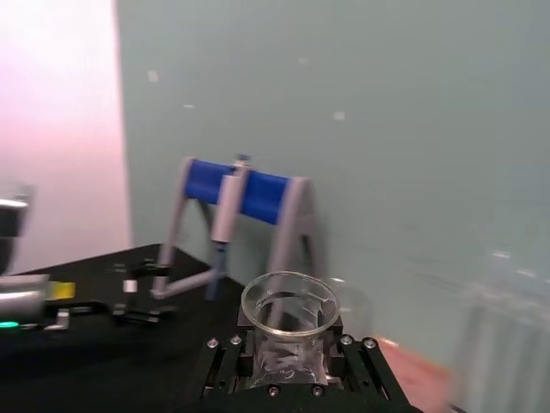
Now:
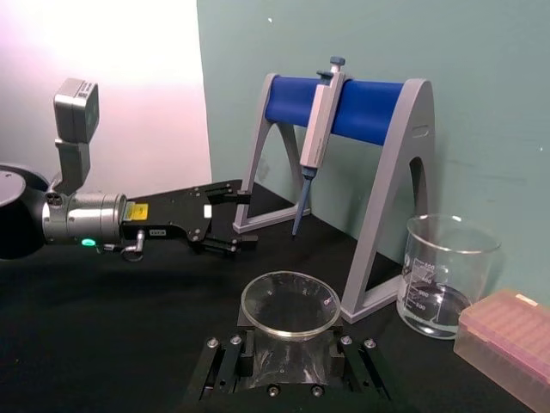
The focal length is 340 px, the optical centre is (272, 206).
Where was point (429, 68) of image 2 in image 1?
[313, 163]
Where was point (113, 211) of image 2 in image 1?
[37, 292]
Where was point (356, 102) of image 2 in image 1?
[258, 190]
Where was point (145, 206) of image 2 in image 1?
[71, 285]
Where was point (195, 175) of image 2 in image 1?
[113, 239]
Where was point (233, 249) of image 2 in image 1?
[155, 319]
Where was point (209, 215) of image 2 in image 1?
[130, 289]
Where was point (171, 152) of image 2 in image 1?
[88, 217]
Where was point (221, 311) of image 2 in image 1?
[143, 378]
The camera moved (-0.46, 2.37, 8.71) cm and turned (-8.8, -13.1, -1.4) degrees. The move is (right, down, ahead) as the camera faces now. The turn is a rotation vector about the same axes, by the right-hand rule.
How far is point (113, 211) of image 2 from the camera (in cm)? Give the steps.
Same point in image 1: (37, 292)
Lens distortion: small
Corrected for the turn = (37, 292) rotated by (8.8, 13.1, 1.4) degrees = (141, 227)
Parallax in x = 141 − 113 = 28 px
Pixels from centre = 141 − 272 = -131 px
Depth = (focal length × move right − pixels from centre × move ahead) ÷ parallax = (340 × (-0.46) − (-131) × 8.71) ÷ 28 = (-156.4 − (-1141.01)) ÷ 28 = 984.61 ÷ 28 = 35.2 cm
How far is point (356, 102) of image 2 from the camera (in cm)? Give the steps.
Same point in image 1: (258, 190)
Lens distortion: small
Corrected for the turn = (258, 190) rotated by (8.8, 13.1, 1.4) degrees = (338, 137)
Parallax in y = 137 − 102 = 35 px
Pixels from centre = 137 − 206 = -69 px
Depth = (focal length × move down − pixels from centre × move ahead) ÷ parallax = (340 × 2.37 − (-69) × 8.71) ÷ 35 = (805.8 − (-600.99)) ÷ 35 = 1406.79 ÷ 35 = 40.2 cm
